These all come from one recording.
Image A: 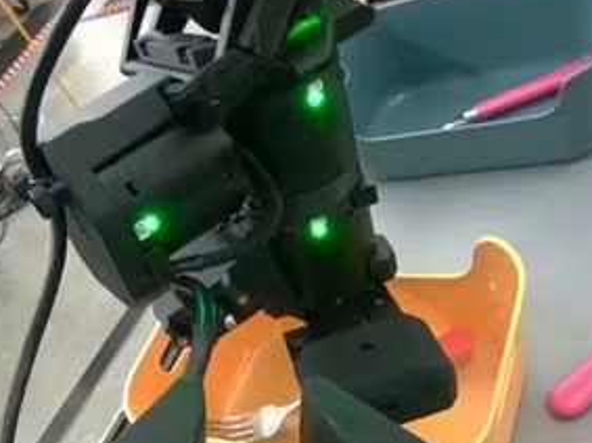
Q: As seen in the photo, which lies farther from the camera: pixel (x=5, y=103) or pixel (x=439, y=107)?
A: Pixel (x=5, y=103)
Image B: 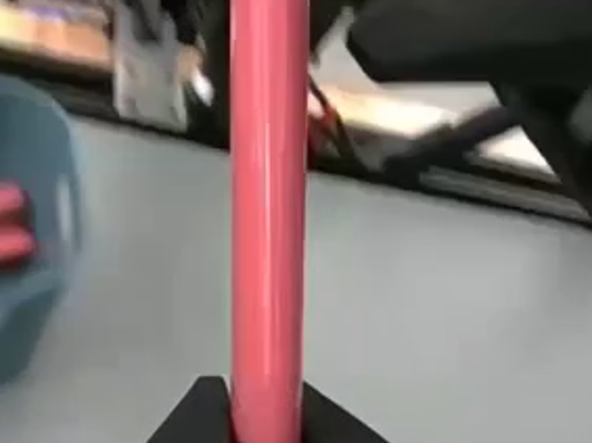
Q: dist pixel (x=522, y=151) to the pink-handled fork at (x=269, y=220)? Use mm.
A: Approx. 612 millimetres
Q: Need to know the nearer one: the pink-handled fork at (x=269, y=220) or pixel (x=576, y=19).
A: The pink-handled fork at (x=269, y=220)
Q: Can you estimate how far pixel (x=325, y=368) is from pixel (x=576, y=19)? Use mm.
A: Approx. 272 millimetres
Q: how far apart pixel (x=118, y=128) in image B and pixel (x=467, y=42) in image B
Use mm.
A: Approx. 387 millimetres
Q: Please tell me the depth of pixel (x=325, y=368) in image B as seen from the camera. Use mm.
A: Approx. 364 millimetres
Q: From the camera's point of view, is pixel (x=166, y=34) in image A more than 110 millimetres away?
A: Yes
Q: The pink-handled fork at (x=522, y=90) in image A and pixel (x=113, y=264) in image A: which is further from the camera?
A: The pink-handled fork at (x=522, y=90) in image A
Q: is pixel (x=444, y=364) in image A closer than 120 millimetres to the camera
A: No
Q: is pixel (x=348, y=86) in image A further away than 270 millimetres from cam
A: Yes
